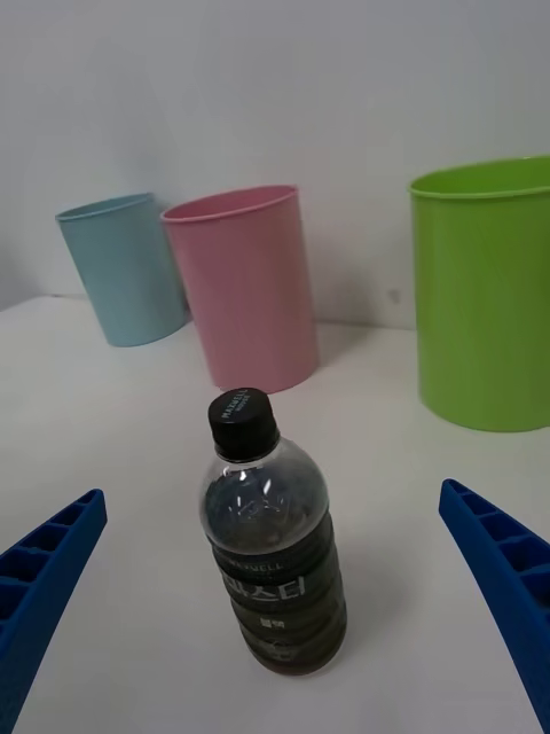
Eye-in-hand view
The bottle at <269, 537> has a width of 6 cm.
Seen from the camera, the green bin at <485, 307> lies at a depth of 38 cm.
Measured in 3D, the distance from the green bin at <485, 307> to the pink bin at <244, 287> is 24 cm.
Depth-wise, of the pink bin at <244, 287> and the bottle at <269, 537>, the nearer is the bottle.
